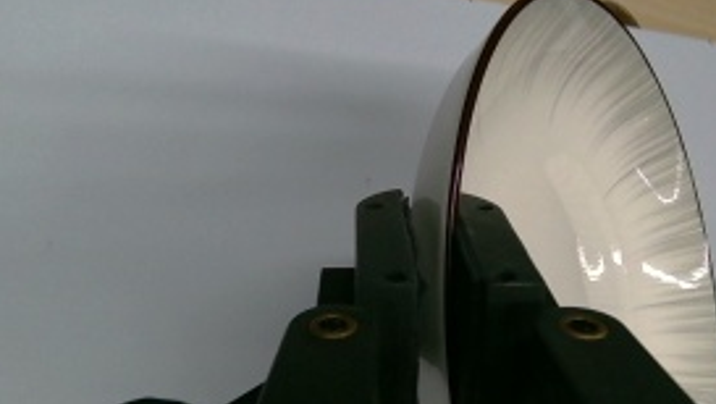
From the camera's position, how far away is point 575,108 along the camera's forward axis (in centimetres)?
18.4

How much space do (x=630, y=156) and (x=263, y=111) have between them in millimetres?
142

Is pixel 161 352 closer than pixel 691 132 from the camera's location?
Yes

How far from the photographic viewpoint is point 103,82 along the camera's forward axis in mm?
218

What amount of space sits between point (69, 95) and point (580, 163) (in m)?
0.18

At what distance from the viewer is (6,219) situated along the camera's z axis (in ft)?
0.61

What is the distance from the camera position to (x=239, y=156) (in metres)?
0.23

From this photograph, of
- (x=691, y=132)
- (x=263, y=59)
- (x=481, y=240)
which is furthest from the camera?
(x=691, y=132)

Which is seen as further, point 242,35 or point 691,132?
point 691,132

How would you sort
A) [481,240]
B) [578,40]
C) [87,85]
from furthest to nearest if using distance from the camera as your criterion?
1. [87,85]
2. [578,40]
3. [481,240]

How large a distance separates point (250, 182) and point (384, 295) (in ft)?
0.49

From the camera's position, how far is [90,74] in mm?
217

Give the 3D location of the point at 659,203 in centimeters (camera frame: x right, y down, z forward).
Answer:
(10.8, 0.0, 19.9)

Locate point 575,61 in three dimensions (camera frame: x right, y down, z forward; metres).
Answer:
(0.067, -0.043, 0.175)

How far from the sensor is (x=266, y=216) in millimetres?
222

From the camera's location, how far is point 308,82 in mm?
253

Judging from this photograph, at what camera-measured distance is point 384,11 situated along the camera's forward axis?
0.936ft

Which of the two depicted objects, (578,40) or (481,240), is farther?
(578,40)

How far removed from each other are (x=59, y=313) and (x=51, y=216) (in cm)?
3.3

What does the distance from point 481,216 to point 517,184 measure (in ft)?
0.27

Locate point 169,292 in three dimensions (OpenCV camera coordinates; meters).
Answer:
(-0.065, 0.031, 0.198)

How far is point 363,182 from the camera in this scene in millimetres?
243

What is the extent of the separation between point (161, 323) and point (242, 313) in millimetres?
28
